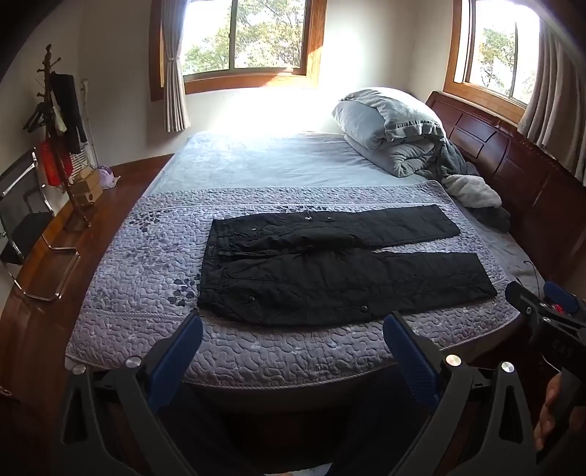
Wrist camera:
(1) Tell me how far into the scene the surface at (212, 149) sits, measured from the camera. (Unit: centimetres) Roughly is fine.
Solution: 126 centimetres
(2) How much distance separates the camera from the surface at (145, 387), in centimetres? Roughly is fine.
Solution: 6 centimetres
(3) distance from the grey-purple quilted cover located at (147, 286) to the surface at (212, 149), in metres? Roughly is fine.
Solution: 1.06 metres
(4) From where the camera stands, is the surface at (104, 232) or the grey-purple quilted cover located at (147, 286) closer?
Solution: The grey-purple quilted cover located at (147, 286)
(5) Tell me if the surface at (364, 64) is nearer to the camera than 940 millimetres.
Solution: No
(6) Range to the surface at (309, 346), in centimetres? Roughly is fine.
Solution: 44 centimetres
